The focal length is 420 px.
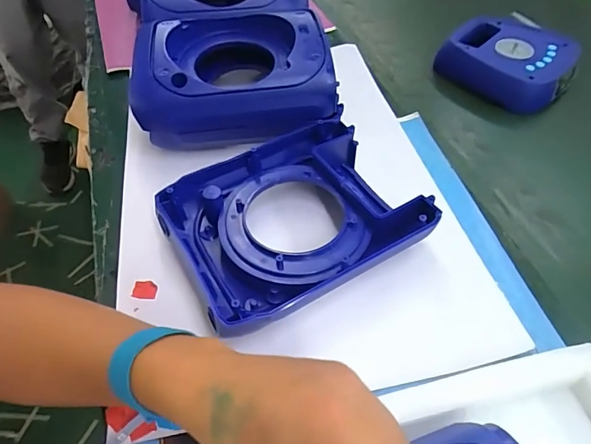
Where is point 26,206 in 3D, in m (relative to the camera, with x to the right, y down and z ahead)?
(-0.913, -0.053, 1.434)

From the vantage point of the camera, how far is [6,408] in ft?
3.336

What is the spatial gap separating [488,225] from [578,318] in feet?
0.387

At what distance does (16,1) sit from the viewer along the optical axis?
111.7cm

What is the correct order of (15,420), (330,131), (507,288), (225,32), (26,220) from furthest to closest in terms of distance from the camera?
(26,220)
(15,420)
(225,32)
(330,131)
(507,288)

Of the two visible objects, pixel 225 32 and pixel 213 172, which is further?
pixel 225 32

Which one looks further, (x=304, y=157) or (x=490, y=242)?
(x=304, y=157)

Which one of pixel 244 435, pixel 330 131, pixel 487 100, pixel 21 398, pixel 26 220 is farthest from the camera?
pixel 26 220

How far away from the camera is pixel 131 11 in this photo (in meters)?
0.716

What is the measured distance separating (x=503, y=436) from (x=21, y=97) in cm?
155.5

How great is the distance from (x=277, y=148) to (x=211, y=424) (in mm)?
305

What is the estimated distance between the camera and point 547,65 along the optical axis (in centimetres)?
60.1

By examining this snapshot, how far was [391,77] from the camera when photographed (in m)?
0.650

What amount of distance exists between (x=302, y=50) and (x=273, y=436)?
1.324ft

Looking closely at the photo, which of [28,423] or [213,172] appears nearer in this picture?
[213,172]

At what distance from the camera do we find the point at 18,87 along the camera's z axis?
1301 mm

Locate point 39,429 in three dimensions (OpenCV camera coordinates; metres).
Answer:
(-0.629, 0.508, 1.038)

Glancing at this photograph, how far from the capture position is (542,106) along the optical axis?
59.1 centimetres

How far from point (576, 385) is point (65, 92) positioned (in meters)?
2.019

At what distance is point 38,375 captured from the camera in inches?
11.59

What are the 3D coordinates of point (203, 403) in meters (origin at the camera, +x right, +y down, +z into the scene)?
(-0.049, 0.096, 0.225)

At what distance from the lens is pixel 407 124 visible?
0.557m

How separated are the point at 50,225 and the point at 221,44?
1.154 m
